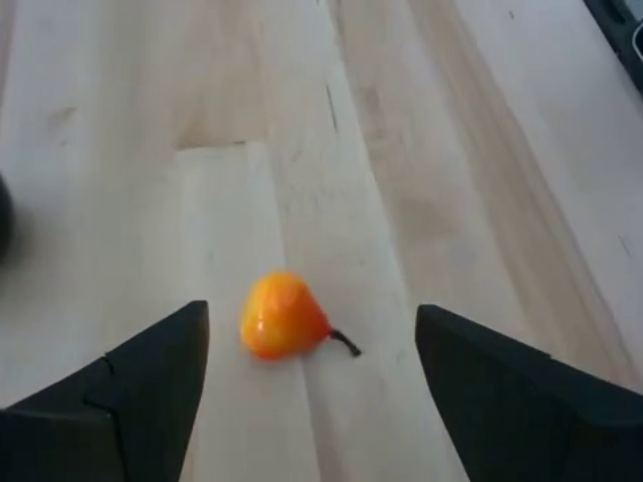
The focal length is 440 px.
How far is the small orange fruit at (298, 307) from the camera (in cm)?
16.2
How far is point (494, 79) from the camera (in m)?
0.216
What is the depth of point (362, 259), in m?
0.180
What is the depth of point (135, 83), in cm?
22.1
